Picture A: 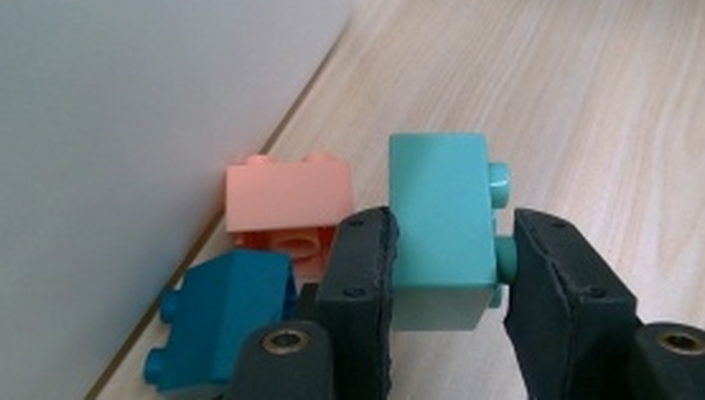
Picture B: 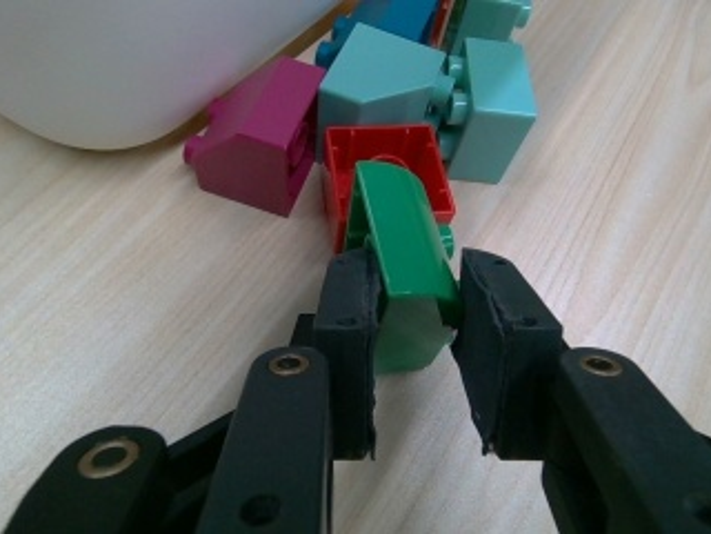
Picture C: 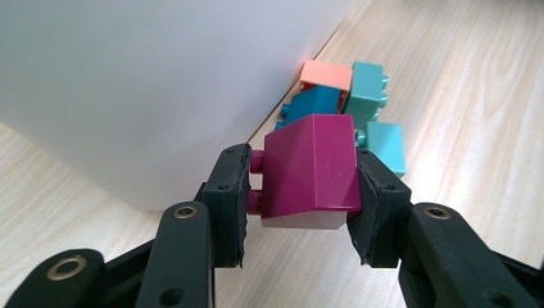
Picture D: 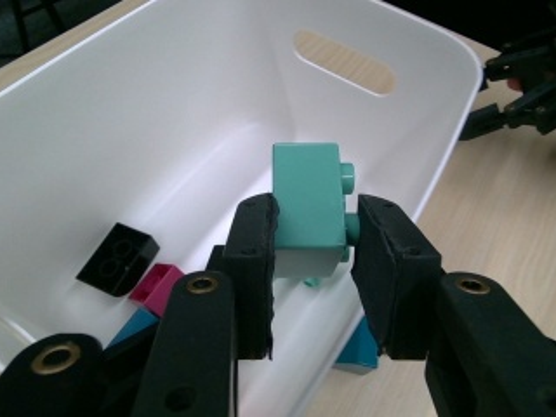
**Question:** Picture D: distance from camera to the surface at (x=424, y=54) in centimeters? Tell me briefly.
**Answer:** 23.4 cm, roughly.

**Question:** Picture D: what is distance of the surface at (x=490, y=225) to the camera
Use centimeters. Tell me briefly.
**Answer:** Somewhere near 33.1 cm.

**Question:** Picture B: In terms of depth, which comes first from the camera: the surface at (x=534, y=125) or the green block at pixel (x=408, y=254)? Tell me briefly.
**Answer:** The green block at pixel (x=408, y=254), I think.

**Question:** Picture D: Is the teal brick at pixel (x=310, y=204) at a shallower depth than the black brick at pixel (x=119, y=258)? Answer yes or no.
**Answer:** Yes.

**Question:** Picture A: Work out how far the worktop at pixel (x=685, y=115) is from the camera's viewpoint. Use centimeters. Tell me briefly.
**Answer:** Maybe 20.1 cm.

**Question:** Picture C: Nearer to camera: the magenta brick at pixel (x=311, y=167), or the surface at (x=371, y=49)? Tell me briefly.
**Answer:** The magenta brick at pixel (x=311, y=167), it seems.

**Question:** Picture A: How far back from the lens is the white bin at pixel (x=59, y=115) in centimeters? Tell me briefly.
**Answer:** It's about 9.8 cm away.

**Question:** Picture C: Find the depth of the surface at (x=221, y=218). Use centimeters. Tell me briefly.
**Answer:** About 7.7 cm from the camera.

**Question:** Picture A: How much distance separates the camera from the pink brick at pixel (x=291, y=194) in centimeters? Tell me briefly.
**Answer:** The depth is 14.6 cm.

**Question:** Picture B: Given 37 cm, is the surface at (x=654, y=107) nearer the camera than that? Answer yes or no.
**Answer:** Yes.

